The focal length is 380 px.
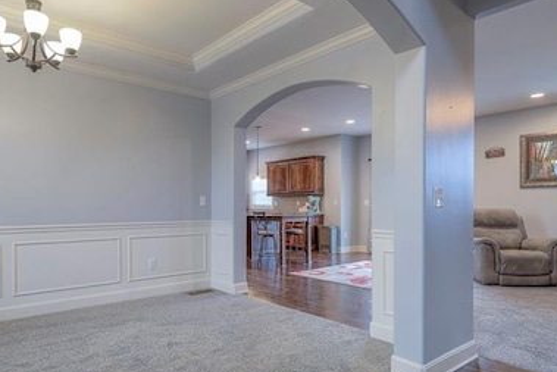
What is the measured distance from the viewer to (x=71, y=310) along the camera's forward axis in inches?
144

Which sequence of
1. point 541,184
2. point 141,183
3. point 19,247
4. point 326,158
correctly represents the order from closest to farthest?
point 19,247, point 141,183, point 541,184, point 326,158

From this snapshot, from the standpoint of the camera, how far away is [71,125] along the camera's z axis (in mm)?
3837

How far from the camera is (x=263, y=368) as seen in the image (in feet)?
7.98

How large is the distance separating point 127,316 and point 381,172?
2.71m

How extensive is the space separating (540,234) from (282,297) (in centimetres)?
488

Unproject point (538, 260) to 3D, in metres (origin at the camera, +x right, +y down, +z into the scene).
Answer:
(3.36, 1.01, 5.20)

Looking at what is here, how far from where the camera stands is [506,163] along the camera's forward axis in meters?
7.02

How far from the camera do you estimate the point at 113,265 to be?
13.3ft

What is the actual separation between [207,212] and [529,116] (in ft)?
18.5

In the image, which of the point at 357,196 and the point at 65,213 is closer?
the point at 65,213

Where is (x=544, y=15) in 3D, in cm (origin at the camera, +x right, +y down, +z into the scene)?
(226, -145, 358)

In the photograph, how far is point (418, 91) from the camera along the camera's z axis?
7.99ft

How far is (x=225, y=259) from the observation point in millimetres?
4705

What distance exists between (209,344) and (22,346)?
4.75 feet

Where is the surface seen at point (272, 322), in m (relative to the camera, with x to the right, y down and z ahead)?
(-0.07, 1.28, 3.42)

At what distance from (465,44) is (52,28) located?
328 cm

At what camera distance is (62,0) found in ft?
9.43

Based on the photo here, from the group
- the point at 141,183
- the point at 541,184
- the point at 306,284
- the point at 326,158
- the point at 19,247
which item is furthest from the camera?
the point at 326,158

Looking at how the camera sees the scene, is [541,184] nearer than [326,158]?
Yes

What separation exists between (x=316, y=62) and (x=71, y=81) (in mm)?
2530

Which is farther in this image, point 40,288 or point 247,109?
point 247,109

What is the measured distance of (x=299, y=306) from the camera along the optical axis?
4040 millimetres
